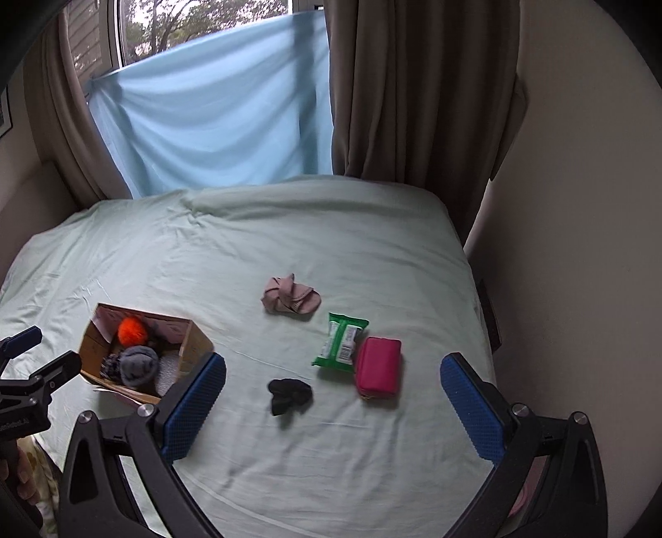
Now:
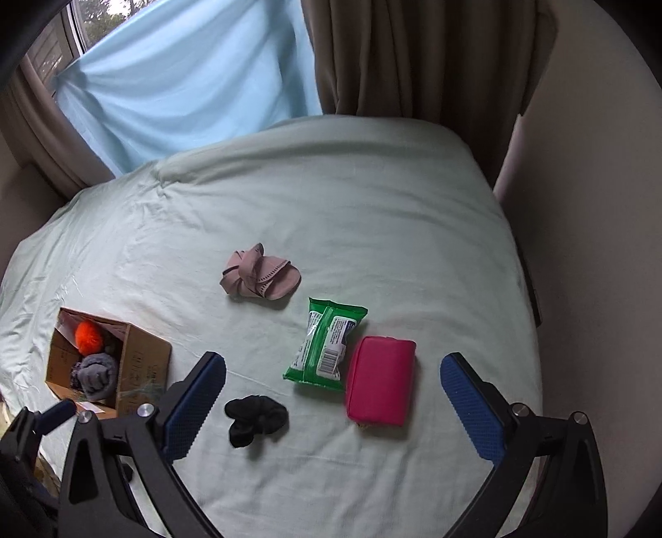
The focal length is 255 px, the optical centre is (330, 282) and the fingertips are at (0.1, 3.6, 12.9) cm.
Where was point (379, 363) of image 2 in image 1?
[378, 354]
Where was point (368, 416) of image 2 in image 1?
[372, 387]
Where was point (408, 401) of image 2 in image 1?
[397, 378]
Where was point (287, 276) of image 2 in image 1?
[312, 298]
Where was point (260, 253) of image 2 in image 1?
[292, 280]
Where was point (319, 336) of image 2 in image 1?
[338, 337]
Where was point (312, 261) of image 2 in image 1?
[328, 289]
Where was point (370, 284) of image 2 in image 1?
[370, 307]
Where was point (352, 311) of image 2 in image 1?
[359, 322]
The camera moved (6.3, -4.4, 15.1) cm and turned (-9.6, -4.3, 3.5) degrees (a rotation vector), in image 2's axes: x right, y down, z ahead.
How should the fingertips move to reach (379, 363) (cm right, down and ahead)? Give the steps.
Match in image 1: (378, 354)
Lens distortion: small
Without the rotation = (378, 354) rotated by (9.6, 4.3, -3.5) degrees = (399, 307)
Shift in y = 307 - 363 = -56 px
Pixels from centre = 307 - 282 = 25 px
Depth = (focal length * move down - pixels from centre * move ahead) / shift = (255 * (-4.4) - 25 * 15.1) / (-56) = (-1122 - 377.5) / (-56) = -1499.5 / (-56) = 26.8 cm
Right of the camera ≈ 5.4 cm
Down from the camera ≈ 9.0 cm
Offset = (right, down, depth) - fingertips = (5.4, 9.0, 26.8) - (0.1, 3.6, 12.9) = (5.3, 5.4, 13.9) cm
Would the fingertips close on that exact spot? no
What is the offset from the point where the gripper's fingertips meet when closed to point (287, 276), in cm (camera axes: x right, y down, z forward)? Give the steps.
Match in image 1: (312, 298)
Lens distortion: small
Without the rotation = (312, 298) rotated by (9.6, 4.3, -3.5) degrees = (331, 256)
Shift in x = 331 - 287 = 44 px
Pixels from centre = 331 - 330 = 1 px
Depth = (focal length * move right - pixels from centre * move ahead) / shift = (255 * 6.3 - 1 * 15.1) / 44 = (1606.5 - 15.1) / 44 = 1591.4 / 44 = 36.2 cm
Right of the camera = (x - centre x) * depth / focal length = (287 - 330) * 36.2 / 255 = -6.1 cm
Down from the camera = (y - centre y) * depth / focal length = (276 - 282) * 36.2 / 255 = -0.9 cm
Offset = (right, down, depth) - fingertips = (-6.1, -0.9, 36.2) - (0.1, 3.6, 12.9) = (-6.2, -4.5, 23.3) cm
Would the fingertips close on that exact spot? no
